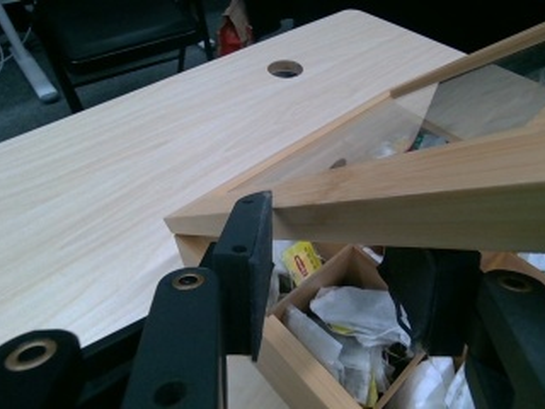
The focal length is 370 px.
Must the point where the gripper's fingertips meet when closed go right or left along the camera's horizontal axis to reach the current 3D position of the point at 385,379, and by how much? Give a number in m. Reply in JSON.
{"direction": "right", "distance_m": 0.042}

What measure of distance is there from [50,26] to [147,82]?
527 mm

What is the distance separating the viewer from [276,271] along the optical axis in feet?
0.744

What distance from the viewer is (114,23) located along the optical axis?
1.078m

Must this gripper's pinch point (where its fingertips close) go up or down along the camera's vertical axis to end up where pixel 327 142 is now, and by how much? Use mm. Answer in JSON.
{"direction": "up", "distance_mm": 55}

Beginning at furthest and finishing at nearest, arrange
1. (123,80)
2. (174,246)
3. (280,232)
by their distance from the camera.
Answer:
(123,80) > (174,246) > (280,232)

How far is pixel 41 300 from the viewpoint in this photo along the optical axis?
0.290 metres

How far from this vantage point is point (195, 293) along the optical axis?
6.9 centimetres

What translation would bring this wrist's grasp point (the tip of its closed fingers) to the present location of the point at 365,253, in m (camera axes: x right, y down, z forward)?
(0.039, 0.022, 0.111)

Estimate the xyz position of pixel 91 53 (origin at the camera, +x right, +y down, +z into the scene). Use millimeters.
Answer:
(-471, -394, 997)

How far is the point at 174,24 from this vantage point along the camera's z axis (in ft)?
3.546

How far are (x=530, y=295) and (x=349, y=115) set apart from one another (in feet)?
0.876

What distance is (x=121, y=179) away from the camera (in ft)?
1.230

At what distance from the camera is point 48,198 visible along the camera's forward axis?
0.359 metres

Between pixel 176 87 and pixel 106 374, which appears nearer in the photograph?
pixel 106 374

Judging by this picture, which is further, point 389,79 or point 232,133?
point 389,79

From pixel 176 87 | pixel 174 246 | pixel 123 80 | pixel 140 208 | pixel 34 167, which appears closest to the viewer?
pixel 174 246

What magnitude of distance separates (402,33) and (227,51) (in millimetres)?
1133

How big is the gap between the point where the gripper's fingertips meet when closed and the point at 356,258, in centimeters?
12.4

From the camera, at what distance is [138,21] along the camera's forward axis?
1.084 m

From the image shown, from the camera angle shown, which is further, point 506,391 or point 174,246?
point 174,246

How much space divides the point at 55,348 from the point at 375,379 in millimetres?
173

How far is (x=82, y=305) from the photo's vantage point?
287 millimetres

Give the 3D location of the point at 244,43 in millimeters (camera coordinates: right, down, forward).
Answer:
(-116, -683, 1579)

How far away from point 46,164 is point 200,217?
27.5 cm

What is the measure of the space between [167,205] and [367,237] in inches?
11.37

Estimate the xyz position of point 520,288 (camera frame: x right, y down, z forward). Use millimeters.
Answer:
(47, 16, 66)
